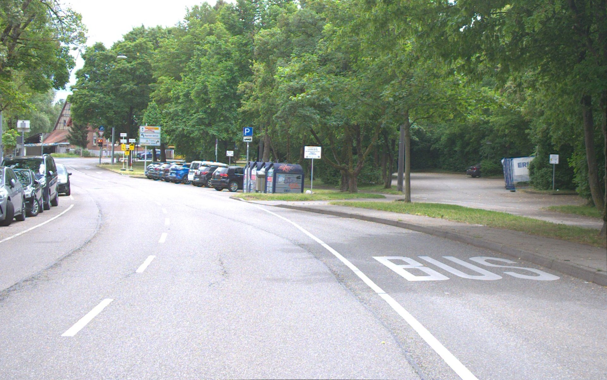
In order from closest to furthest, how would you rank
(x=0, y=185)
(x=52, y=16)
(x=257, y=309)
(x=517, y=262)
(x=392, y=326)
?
1. (x=392, y=326)
2. (x=257, y=309)
3. (x=517, y=262)
4. (x=0, y=185)
5. (x=52, y=16)

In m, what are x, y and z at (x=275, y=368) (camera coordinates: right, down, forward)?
(-0.20, 1.41, 8.47)

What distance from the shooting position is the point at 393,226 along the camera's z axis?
27549 millimetres

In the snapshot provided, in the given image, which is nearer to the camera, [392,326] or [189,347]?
[189,347]

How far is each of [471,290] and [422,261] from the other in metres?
4.25

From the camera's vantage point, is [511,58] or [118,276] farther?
[511,58]

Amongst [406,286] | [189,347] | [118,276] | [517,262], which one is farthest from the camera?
[517,262]

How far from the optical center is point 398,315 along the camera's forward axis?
11447 millimetres

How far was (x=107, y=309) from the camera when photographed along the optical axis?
12.0 m

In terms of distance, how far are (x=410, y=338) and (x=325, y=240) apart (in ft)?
42.8

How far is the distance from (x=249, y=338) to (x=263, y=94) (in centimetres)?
5736

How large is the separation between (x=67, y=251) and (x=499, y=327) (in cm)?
1114

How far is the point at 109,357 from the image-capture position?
8.88 meters

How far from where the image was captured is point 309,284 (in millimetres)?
14624

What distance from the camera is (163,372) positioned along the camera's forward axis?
8202 millimetres

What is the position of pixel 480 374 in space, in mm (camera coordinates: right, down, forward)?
(1335, 1394, 8099)

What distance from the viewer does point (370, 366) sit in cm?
845

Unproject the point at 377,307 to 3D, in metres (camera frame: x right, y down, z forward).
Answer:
(0.85, 1.34, 12.10)

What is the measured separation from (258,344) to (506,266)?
868cm

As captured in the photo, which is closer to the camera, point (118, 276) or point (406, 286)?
point (406, 286)

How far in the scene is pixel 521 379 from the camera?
8042mm

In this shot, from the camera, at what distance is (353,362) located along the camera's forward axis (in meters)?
8.64

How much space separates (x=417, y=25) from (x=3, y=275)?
10557 mm
